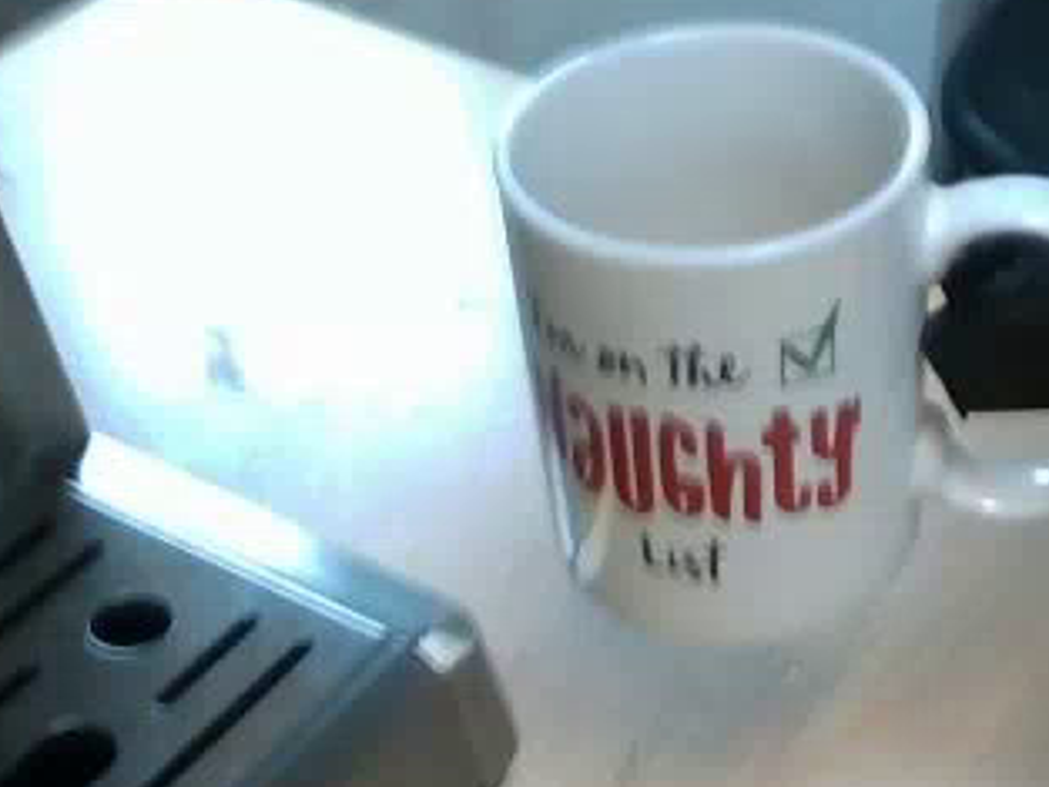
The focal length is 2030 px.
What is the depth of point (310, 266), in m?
0.663
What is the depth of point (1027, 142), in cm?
108.7
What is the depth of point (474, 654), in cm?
47.3
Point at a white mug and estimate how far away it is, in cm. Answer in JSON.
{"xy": [708, 326], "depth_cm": 35.6}
